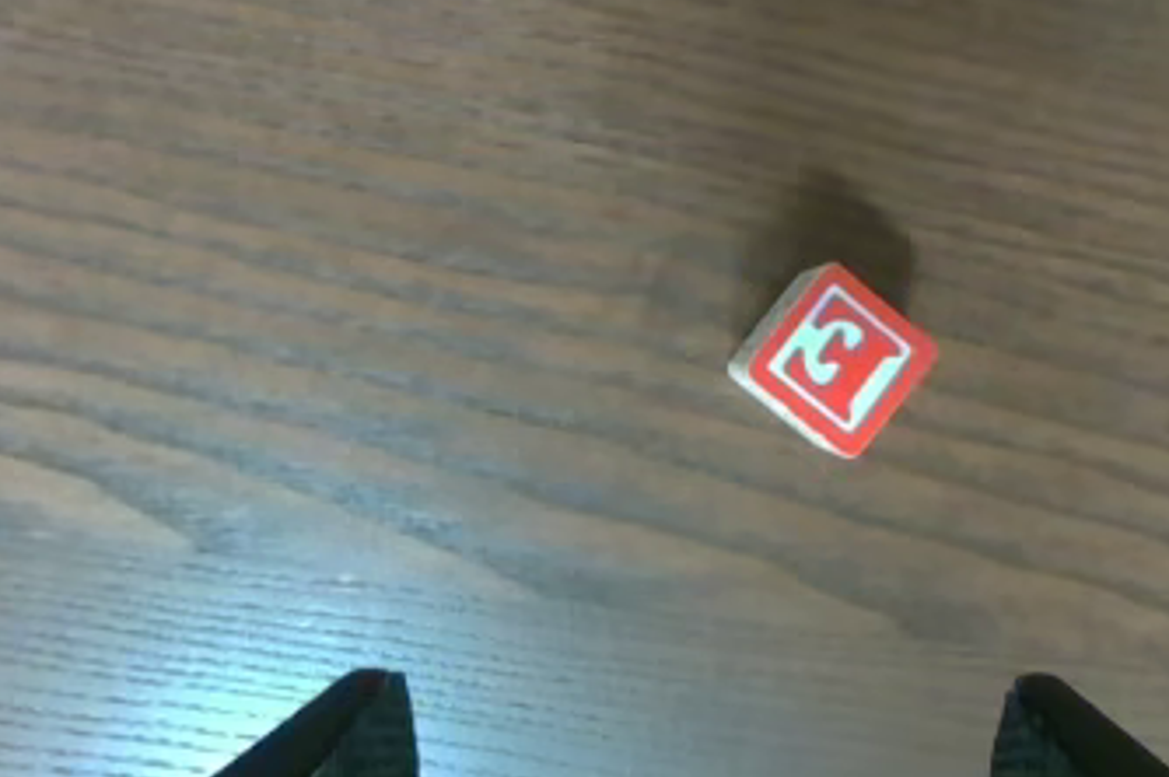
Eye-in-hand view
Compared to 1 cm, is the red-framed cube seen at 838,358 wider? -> Yes
